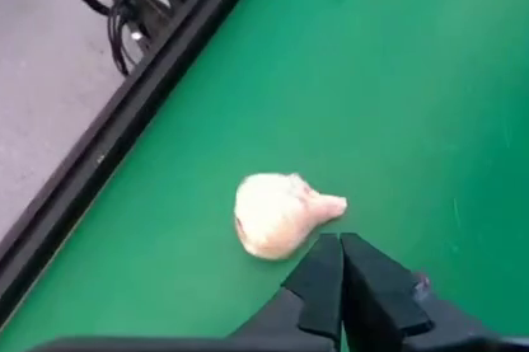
Question: How far is the whitish garlic bulb at pixel column 280, row 209 in front of your fingers, counting only the direction they point, in inches?
Answer: Moving straight along its axis, the tool tip reaches the level of the whitish garlic bulb at pixel column 280, row 209 after 3.9 in.

Question: What direction, left or right, puts the gripper in line with the whitish garlic bulb at pixel column 280, row 209?
Answer: For alignment with the whitish garlic bulb at pixel column 280, row 209, the direction of travel is left.

